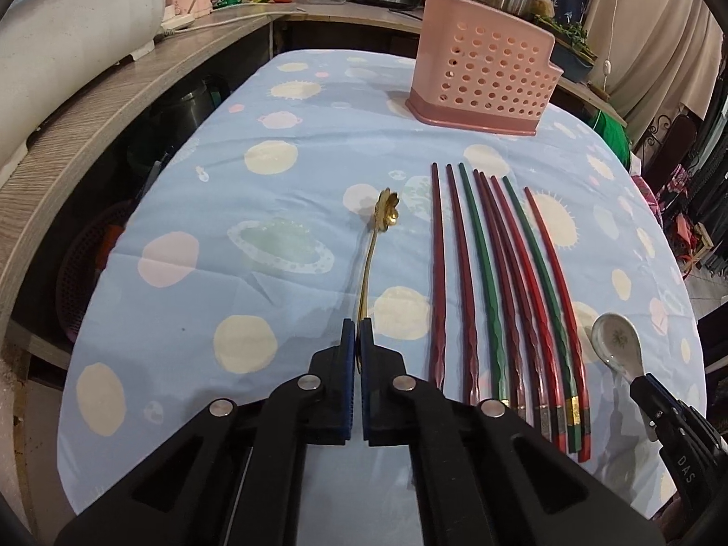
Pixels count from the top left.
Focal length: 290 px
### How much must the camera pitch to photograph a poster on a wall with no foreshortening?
About 60 degrees.

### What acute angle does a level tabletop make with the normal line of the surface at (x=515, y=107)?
About 6 degrees.

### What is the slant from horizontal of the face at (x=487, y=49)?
About 90 degrees.

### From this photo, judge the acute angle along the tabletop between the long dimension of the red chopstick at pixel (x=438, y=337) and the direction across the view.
About 87 degrees.

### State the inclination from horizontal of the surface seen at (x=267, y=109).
About 0 degrees.

